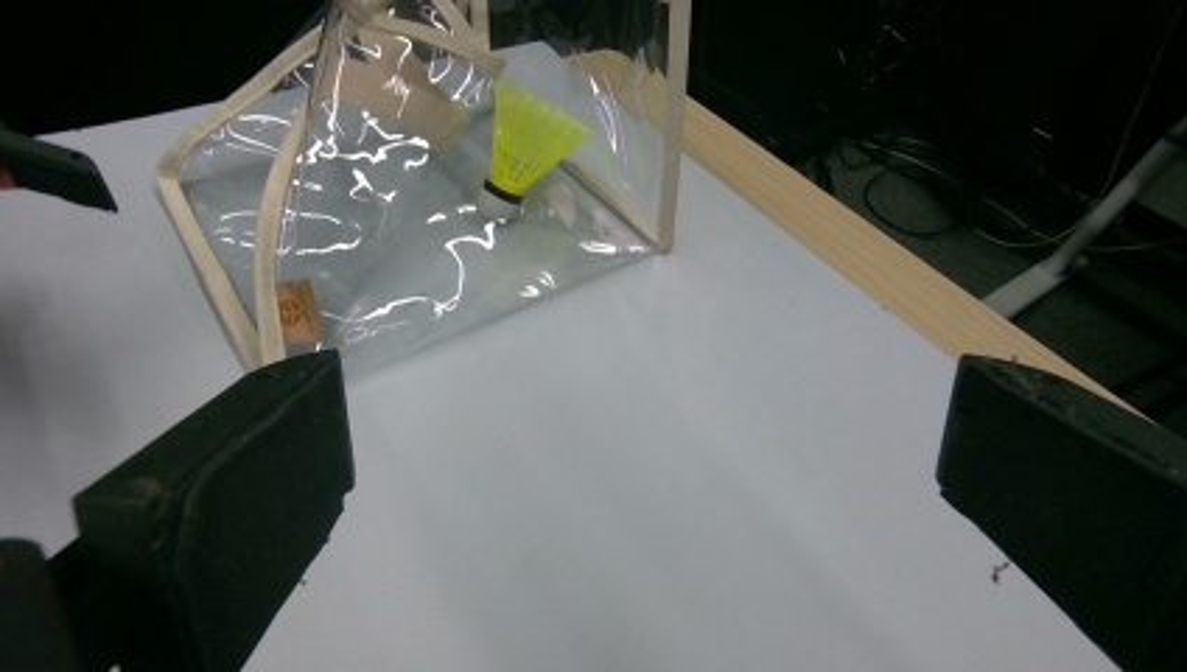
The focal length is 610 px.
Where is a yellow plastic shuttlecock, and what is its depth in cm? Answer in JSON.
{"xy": [541, 133], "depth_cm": 36.2}
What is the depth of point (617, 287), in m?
0.370
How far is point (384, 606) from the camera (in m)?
0.238
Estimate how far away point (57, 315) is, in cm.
31.0
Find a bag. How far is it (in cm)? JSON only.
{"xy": [426, 175], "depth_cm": 42.0}
